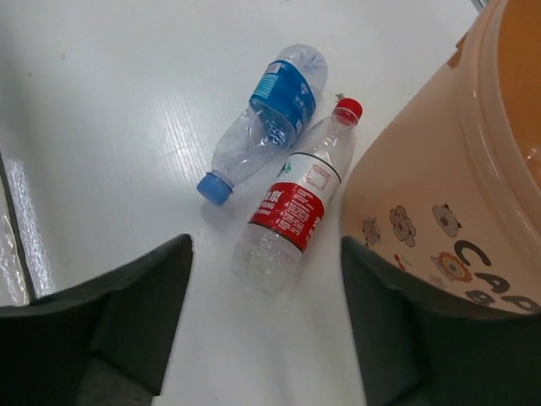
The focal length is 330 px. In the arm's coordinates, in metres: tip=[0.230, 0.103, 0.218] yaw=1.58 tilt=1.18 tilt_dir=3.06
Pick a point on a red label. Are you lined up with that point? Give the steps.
Red label: at (295, 207)
Going straight down, the gripper lands at: (231, 278)
Gap right in the picture: about 0.053 m
Gap up in the picture: about 0.062 m
Picture right, in the arm's axes = (cos(yaw), sin(yaw)) = (cos(1.58), sin(1.58)) = (-0.009, 1.000)
Picture up, in the arm's axes = (-sin(yaw), cos(yaw)) = (-1.000, -0.009)
Move = gap right * picture right + gap up * picture up = 0.053 * (-0.009, 1.000) + 0.062 * (-1.000, -0.009) = (-0.062, 0.052) m
Goal = tip + move = (0.230, 0.103) + (-0.062, 0.052) = (0.168, 0.155) m
Distance to move = sqrt((-0.062)^2 + 0.052^2) = 0.081 m
Lined up (within 0.02 m)? 0.081 >= 0.02, so no
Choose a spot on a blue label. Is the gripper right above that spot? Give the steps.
Blue label: at (272, 111)
Going straight down, the gripper lands at: (231, 278)
Gap right in the picture: about 0.031 m
Gap up in the picture: about 0.167 m
Picture right, in the arm's axes = (cos(yaw), sin(yaw)) = (cos(1.58), sin(1.58)) = (-0.009, 1.000)
Picture up, in the arm's axes = (-sin(yaw), cos(yaw)) = (-1.000, -0.009)
Move = gap right * picture right + gap up * picture up = 0.031 * (-0.009, 1.000) + 0.167 * (-1.000, -0.009) = (-0.167, 0.029) m
Goal = tip + move = (0.230, 0.103) + (-0.167, 0.029) = (0.063, 0.132) m
Distance to move = sqrt((-0.167)^2 + 0.029^2) = 0.169 m
Lined up (within 0.02 m)? 0.169 >= 0.02, so no
